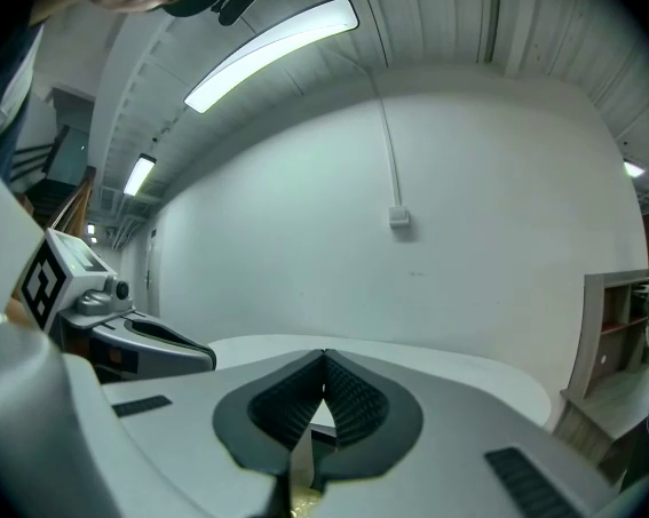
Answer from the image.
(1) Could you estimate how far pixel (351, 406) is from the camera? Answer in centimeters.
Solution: Roughly 6.8 cm
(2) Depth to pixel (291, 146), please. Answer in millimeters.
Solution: Roughly 1111 mm
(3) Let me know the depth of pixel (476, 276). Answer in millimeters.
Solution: Roughly 593 mm
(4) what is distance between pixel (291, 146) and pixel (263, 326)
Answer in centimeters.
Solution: Roughly 125.4 cm
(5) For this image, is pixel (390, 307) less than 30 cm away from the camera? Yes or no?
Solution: No
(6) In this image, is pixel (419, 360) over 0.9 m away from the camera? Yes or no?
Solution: No
